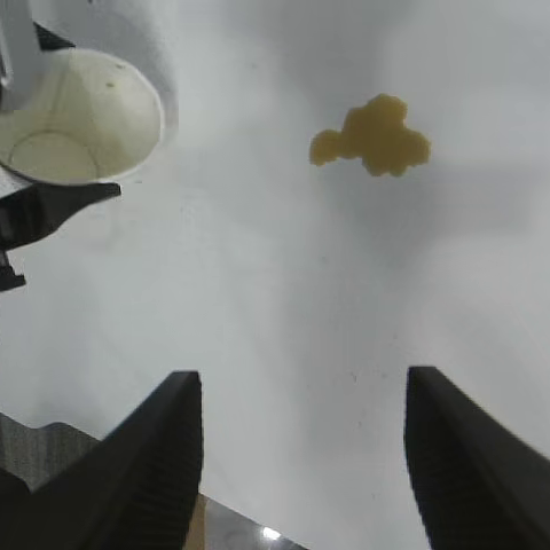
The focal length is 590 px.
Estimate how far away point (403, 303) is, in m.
0.301
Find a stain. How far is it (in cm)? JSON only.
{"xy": [376, 136], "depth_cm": 29.9}
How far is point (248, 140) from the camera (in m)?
0.337
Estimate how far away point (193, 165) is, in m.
0.359
